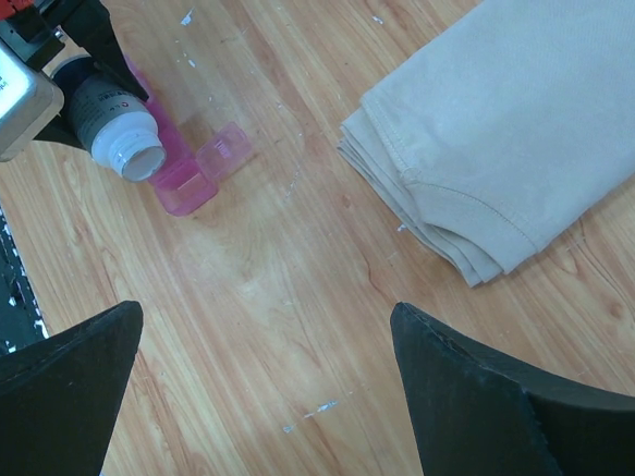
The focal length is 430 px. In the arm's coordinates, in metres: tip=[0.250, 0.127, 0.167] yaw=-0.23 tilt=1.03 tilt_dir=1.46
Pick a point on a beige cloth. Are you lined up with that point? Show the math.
Beige cloth: pixel (500, 131)
Spot straight below the gripper: (316, 319)
Offset right in the picture: about 0.121 m
Offset up in the picture: about 0.117 m
Picture right, in the arm's axes = (cos(yaw), sin(yaw)) = (cos(-0.23), sin(-0.23)) = (0.974, -0.228)
Picture up, in the arm's axes = (-sin(yaw), cos(yaw)) = (0.228, 0.974)
Move = offset right * picture right + offset up * picture up = 0.121 * (0.974, -0.228) + 0.117 * (0.228, 0.974) = (0.145, 0.086) m
Goal = tip + move = (0.250, 0.127) + (0.145, 0.086) = (0.395, 0.213) m
Length of the move = sqrt(0.145^2 + 0.086^2) = 0.169 m
Lined up (within 0.02 m)? 0.169 >= 0.02, so no
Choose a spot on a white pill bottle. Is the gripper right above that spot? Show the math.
White pill bottle: pixel (113, 125)
Spot straight below the gripper: (316, 319)
Offset right in the picture: about -0.122 m
Offset up in the picture: about 0.122 m
Picture right, in the arm's axes = (cos(yaw), sin(yaw)) = (cos(-0.23), sin(-0.23)) = (0.974, -0.228)
Picture up, in the arm's axes = (-sin(yaw), cos(yaw)) = (0.228, 0.974)
Move = offset right * picture right + offset up * picture up = -0.122 * (0.974, -0.228) + 0.122 * (0.228, 0.974) = (-0.091, 0.147) m
Goal = tip + move = (0.250, 0.127) + (-0.091, 0.147) = (0.159, 0.274) m
Length of the move = sqrt((-0.091)^2 + 0.147^2) = 0.173 m
Lined up (within 0.02 m)? 0.173 >= 0.02, so no
